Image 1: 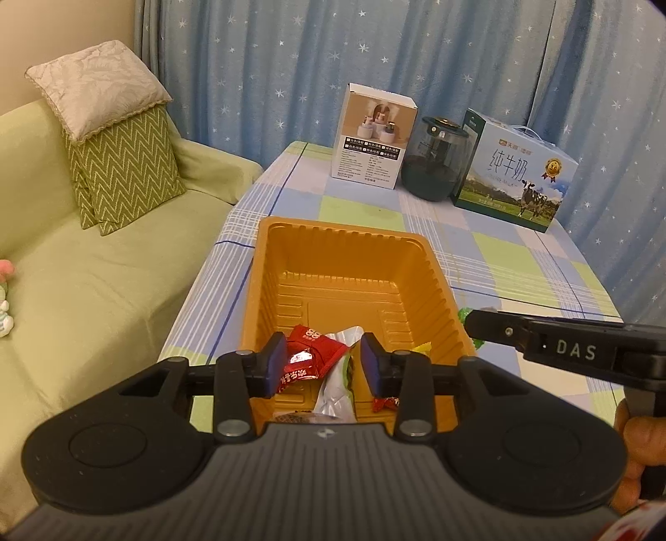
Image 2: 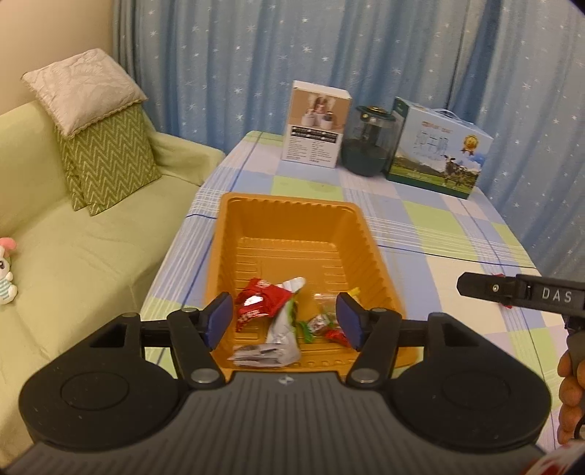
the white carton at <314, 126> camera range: 59.2 cm
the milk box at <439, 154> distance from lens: 59.7 cm
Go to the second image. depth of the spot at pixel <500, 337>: 32.1 cm
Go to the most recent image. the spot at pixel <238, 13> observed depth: 75.5 cm
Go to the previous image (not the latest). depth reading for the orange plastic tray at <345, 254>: 38.4 cm
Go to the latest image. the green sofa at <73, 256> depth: 69.8 cm
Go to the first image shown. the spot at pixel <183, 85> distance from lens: 102.8 cm
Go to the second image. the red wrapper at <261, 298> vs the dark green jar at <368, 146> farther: The dark green jar
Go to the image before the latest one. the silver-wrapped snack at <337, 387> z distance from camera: 25.1 cm
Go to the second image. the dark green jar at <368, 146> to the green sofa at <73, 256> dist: 94.7 cm
